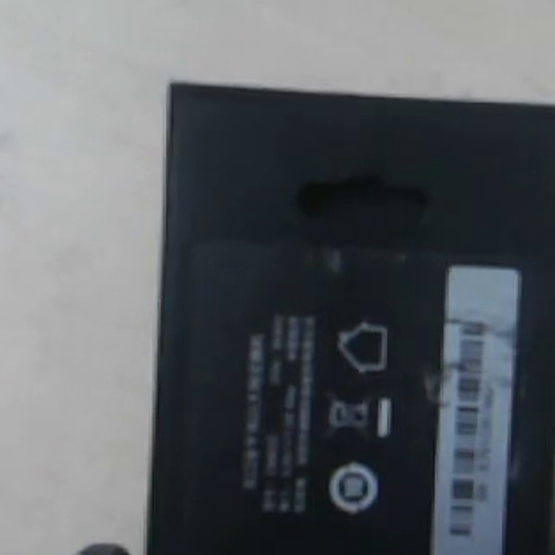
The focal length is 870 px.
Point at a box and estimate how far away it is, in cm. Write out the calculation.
Pixel: (364, 262)
Edge pixels: (157, 401), (554, 426)
Span in pixels = √((554 - 157)² + (426 - 401)²) = 398 px
Real span ≈ 5.0 cm
Depth = focal length · real span / span in pixels = 870 · 5.0 / 398 = 10.9 cm
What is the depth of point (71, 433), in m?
0.134
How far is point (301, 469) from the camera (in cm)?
11.0
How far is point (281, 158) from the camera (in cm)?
10.9
